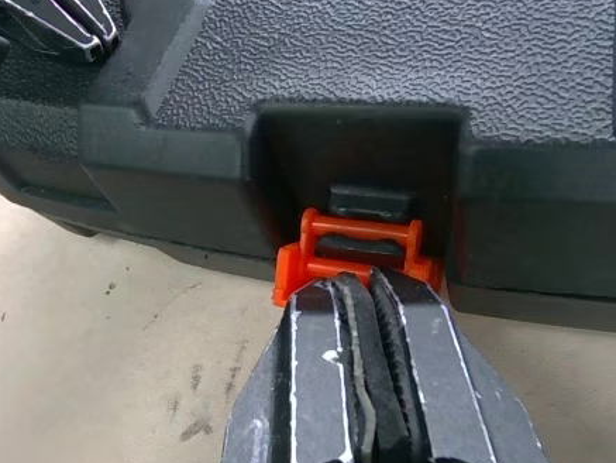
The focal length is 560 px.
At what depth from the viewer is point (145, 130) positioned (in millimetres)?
103

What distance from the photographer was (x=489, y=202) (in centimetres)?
8.2

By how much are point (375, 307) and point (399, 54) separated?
42mm

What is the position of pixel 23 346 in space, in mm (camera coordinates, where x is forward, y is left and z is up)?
(163, 85, -34)

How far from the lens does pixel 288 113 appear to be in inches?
3.72

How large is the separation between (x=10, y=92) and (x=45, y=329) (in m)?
0.07

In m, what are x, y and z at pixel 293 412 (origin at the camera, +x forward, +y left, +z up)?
(0.062, 0.002, -0.020)

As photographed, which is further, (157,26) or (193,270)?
(193,270)

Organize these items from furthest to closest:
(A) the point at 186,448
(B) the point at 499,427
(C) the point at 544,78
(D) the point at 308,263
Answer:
(A) the point at 186,448 > (D) the point at 308,263 > (C) the point at 544,78 > (B) the point at 499,427

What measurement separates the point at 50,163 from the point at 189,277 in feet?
0.17

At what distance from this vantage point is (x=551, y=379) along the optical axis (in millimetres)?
116

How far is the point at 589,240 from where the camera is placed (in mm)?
84

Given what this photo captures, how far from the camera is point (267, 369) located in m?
0.07

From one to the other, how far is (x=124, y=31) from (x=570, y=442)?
0.12m

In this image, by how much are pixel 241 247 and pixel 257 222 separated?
14 mm

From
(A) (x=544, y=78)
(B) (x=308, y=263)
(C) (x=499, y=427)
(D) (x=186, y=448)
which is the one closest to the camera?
(C) (x=499, y=427)

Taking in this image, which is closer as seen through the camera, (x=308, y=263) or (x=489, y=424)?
(x=489, y=424)

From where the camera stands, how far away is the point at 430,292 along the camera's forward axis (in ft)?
0.29

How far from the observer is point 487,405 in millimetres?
63

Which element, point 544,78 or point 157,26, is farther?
point 157,26

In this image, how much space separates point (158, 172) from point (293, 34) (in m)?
0.04

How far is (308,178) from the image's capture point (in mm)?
105

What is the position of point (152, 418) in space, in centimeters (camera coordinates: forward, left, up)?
(14.2, 4.0, -4.8)
